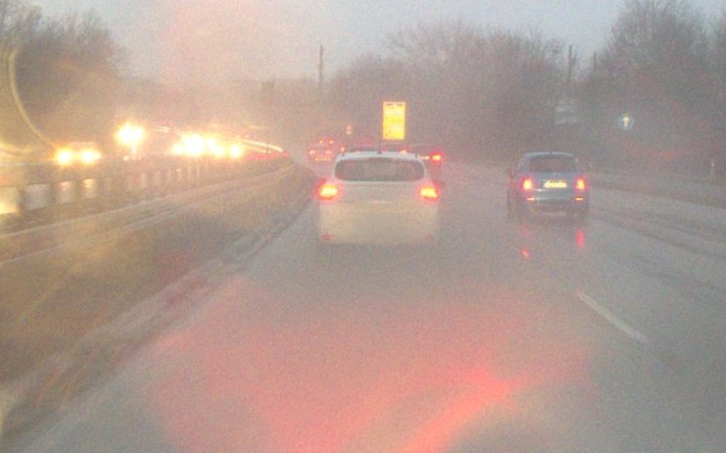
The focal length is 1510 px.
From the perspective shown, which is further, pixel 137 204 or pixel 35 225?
pixel 137 204

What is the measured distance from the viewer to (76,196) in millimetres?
16883

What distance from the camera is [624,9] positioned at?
204 feet

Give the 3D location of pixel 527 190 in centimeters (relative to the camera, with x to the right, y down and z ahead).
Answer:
(358, -76, 3280)

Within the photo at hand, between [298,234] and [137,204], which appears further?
[137,204]

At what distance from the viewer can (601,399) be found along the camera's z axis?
30.7 feet

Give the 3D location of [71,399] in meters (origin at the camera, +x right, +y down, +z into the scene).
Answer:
(-1.78, 1.01, 9.48)

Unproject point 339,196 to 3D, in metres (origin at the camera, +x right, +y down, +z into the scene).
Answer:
(-0.29, -0.37, 19.58)

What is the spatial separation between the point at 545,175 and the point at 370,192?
546 inches

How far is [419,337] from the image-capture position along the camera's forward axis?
1946 cm

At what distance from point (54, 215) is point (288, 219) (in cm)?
435

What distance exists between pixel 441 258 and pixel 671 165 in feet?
146

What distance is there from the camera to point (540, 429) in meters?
8.54

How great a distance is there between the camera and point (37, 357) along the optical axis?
10832 millimetres

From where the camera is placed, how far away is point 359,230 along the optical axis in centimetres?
1948

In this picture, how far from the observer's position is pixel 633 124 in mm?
62549

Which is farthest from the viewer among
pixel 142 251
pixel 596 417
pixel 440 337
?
pixel 142 251

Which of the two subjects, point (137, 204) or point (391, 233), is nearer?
point (391, 233)

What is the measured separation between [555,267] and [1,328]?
2167 cm

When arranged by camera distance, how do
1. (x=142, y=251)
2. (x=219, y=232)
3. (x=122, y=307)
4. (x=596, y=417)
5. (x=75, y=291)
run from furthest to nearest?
(x=219, y=232) > (x=142, y=251) > (x=75, y=291) > (x=122, y=307) > (x=596, y=417)

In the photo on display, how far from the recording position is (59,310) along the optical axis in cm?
1415

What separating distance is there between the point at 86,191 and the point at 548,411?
29.4 feet

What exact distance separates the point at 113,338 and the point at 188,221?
1422 cm
